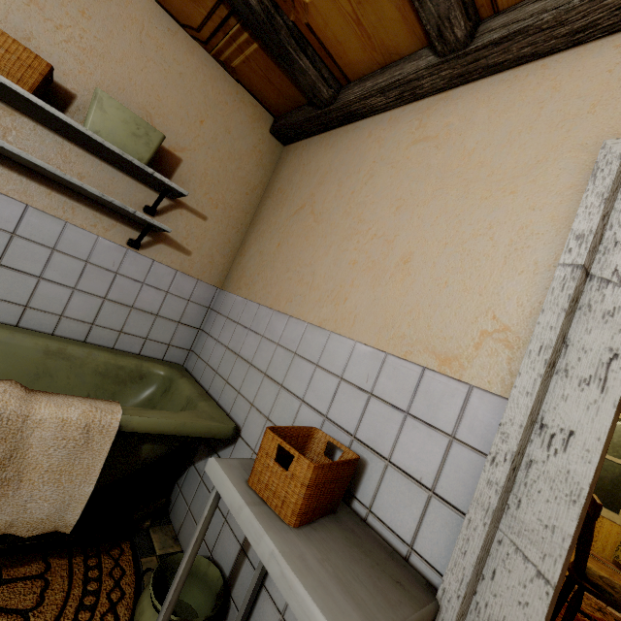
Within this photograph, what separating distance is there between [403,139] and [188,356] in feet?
7.04

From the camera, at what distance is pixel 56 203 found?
5.99 feet

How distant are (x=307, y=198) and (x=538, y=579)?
6.75ft

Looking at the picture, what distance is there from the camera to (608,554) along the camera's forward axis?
4496 mm

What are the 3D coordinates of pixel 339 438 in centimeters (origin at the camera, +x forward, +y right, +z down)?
(131, 12, 54)

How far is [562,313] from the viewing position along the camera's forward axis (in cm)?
88

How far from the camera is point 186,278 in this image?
238 cm

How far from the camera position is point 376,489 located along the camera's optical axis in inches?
44.4

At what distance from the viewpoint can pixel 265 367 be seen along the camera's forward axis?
5.95ft

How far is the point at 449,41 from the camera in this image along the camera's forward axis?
1.34 m

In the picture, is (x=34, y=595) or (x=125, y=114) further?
(x=125, y=114)

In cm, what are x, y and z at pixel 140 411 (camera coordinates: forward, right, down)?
(142, -78, 46)

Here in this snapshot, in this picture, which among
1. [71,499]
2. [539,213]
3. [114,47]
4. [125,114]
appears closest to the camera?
[539,213]

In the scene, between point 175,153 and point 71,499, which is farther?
point 175,153

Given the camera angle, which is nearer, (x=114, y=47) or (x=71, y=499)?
(x=71, y=499)

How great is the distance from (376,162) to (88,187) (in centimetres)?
155

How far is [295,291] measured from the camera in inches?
73.3

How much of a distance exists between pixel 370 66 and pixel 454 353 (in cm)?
167

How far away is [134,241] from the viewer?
210 cm

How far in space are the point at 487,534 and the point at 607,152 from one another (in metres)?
1.16

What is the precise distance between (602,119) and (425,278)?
29.4 inches

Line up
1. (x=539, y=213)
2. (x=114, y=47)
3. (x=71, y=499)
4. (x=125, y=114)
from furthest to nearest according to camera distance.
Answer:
(x=114, y=47) > (x=125, y=114) > (x=71, y=499) > (x=539, y=213)

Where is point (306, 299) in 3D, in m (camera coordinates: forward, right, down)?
(1.77, -0.02, -0.06)
